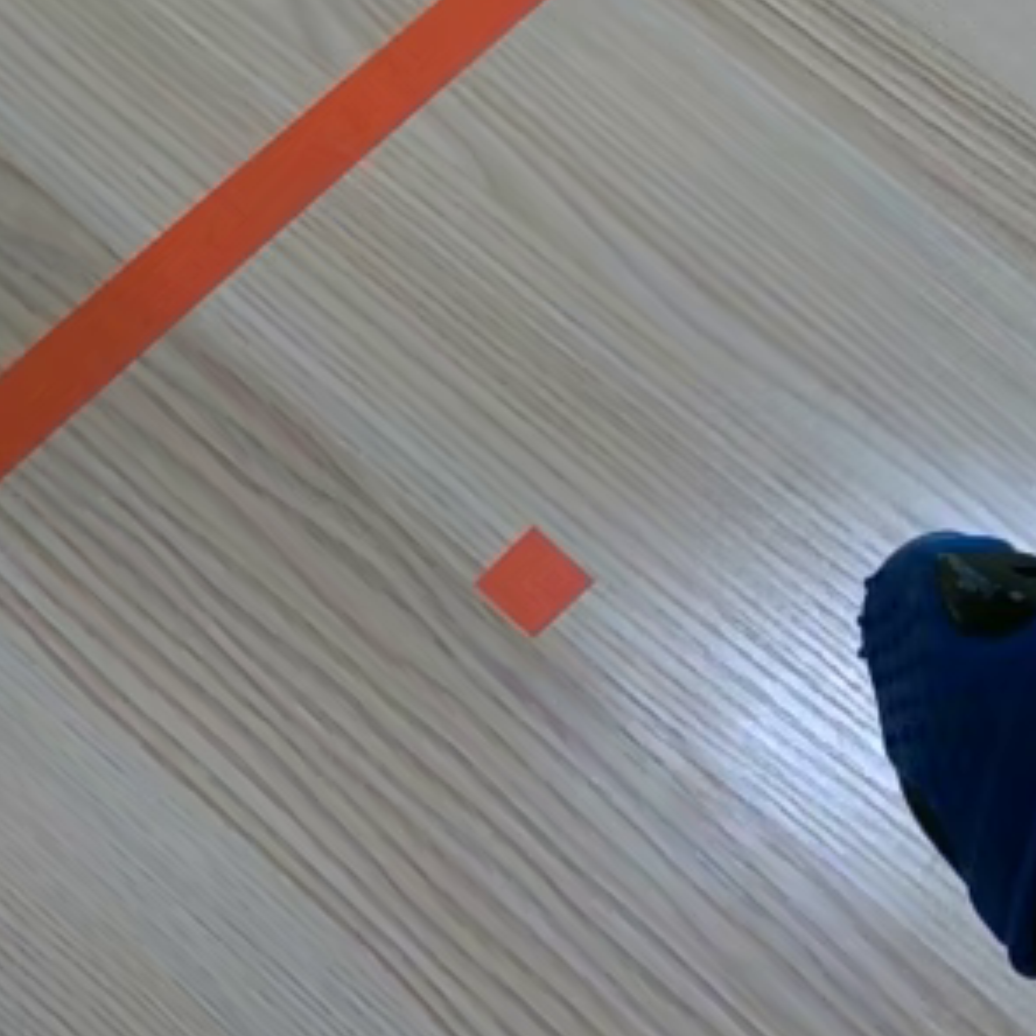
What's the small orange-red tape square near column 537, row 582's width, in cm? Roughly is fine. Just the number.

2

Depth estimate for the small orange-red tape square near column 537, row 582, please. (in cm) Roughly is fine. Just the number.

32

